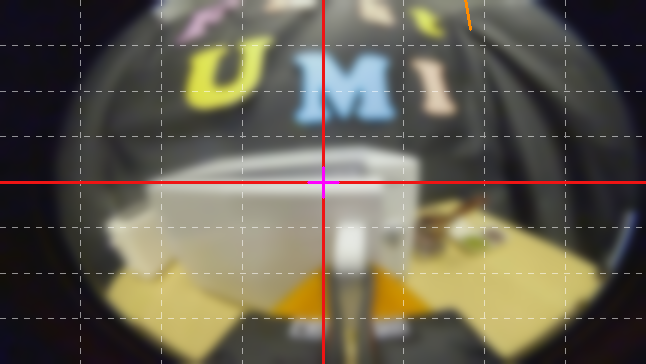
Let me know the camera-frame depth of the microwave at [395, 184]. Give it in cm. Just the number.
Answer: 25.0
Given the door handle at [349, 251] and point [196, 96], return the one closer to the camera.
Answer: door handle at [349, 251]
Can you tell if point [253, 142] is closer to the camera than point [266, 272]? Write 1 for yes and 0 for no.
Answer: 0
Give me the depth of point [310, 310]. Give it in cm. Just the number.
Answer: 7.9
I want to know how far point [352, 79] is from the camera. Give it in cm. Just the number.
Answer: 60.0
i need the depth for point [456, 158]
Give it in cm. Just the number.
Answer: 65.8
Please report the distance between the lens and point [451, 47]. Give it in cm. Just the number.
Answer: 60.3
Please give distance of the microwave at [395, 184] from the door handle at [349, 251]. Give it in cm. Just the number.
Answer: 16.0
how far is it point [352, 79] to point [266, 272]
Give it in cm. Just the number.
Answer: 68.7
